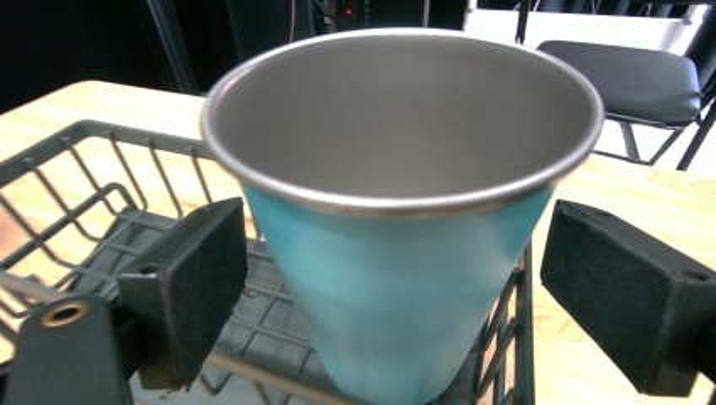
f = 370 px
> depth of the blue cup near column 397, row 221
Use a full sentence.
The distance between the lens and the blue cup near column 397, row 221 is 5.6 centimetres.
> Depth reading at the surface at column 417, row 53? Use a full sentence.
The distance between the camera and the surface at column 417, row 53 comes out to 11.5 centimetres.
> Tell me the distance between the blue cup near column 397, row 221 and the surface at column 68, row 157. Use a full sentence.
The surface at column 68, row 157 lies at a distance from the blue cup near column 397, row 221 of about 42.5 centimetres.
